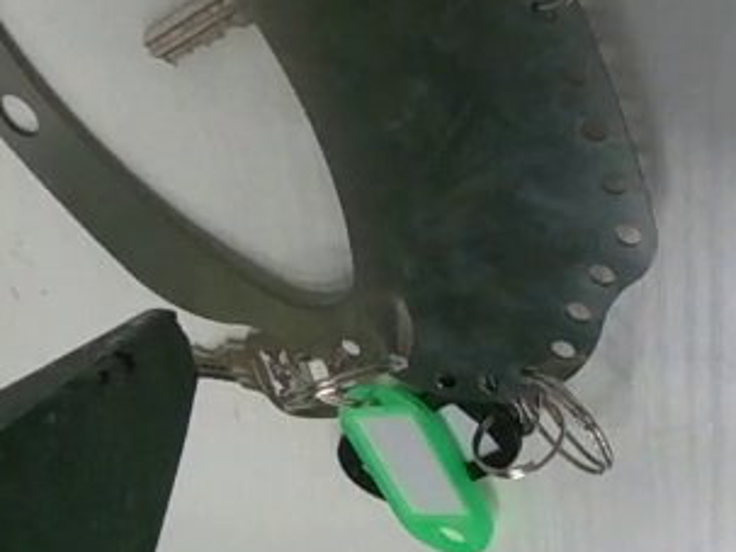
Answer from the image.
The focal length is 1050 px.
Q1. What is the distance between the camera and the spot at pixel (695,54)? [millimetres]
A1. The camera is 143mm from the spot at pixel (695,54).

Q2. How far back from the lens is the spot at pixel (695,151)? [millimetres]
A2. 153mm from the camera.

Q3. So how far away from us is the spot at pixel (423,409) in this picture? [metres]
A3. The spot at pixel (423,409) sits about 0.204m away.

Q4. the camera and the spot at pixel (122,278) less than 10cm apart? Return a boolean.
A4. false

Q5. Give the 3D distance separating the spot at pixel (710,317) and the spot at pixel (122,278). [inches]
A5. 4.6in

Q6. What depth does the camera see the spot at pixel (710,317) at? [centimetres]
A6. It's roughly 17.0cm from the lens.

